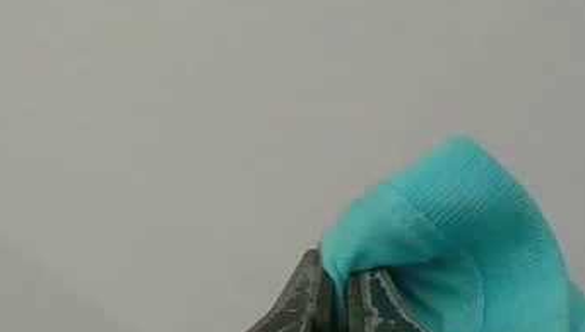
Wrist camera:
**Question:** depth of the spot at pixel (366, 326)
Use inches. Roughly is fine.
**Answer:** About 4 inches.

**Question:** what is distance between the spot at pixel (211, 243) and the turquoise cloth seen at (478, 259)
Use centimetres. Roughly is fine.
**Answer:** About 46 centimetres.

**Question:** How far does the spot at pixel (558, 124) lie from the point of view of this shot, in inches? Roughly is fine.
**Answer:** About 17 inches.

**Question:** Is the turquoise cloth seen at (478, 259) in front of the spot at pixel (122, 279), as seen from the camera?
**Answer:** Yep.

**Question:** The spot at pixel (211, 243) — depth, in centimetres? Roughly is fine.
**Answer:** About 58 centimetres.

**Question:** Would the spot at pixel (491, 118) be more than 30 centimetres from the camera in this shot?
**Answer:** Yep.

